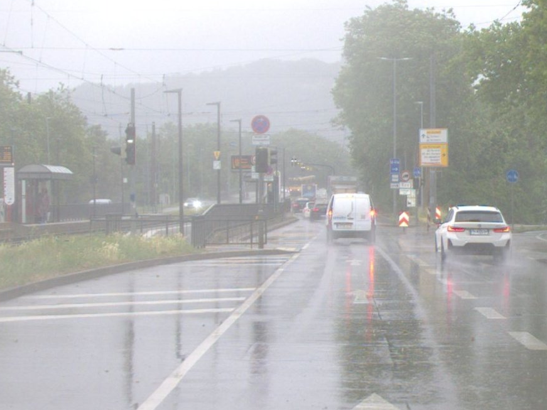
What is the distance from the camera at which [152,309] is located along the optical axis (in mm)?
28146

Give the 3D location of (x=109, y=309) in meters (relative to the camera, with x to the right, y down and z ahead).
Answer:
(-2.10, 1.33, 27.75)

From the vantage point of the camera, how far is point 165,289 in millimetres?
34004

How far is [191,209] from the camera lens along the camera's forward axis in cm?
5981

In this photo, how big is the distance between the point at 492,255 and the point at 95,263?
54.6 feet

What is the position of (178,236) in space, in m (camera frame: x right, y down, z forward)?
(-2.28, 0.75, 51.77)

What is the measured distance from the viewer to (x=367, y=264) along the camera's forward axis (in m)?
76.3

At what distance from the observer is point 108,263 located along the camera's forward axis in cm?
4098

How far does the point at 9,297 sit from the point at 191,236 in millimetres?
22840

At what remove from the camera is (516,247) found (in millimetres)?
54392

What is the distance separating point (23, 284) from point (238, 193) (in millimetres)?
47660

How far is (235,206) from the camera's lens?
7475 cm

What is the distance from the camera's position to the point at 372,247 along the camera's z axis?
76306mm

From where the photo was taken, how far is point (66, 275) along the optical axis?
3486 centimetres

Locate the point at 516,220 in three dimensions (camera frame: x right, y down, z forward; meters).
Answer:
(6.15, 0.37, 54.21)
